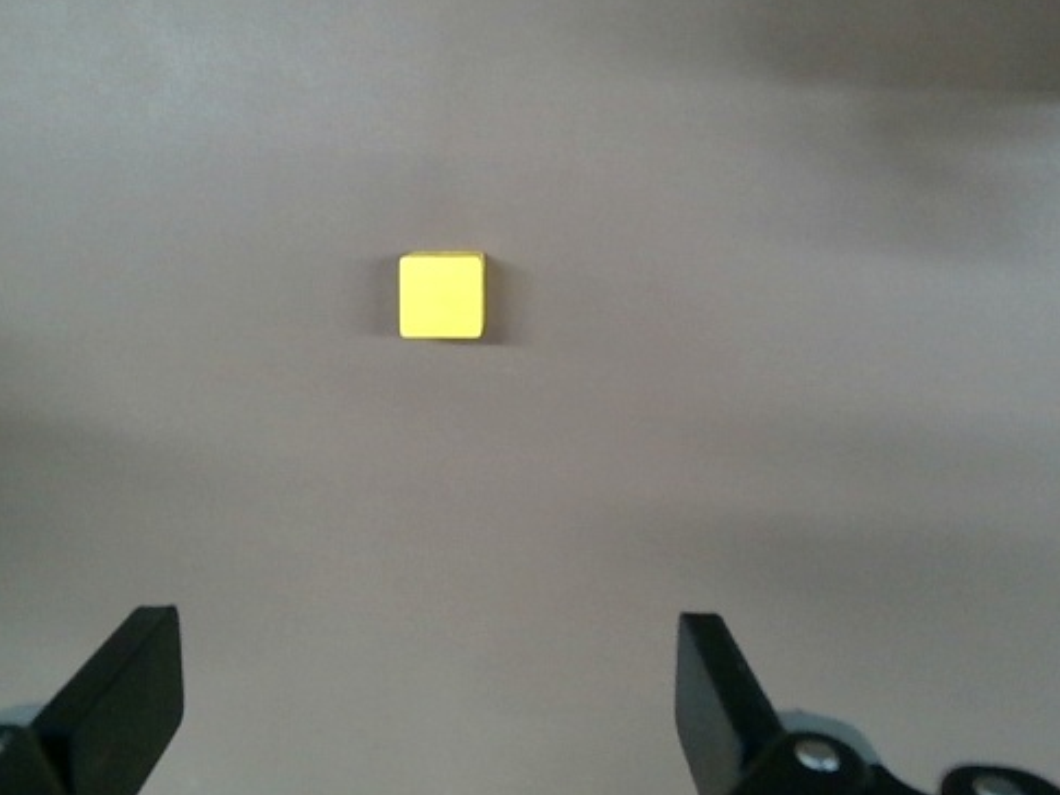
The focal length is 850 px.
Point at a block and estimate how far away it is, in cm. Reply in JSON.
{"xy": [442, 295], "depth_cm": 51.2}
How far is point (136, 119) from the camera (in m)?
0.55
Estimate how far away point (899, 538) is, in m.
0.56
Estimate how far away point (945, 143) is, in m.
0.52
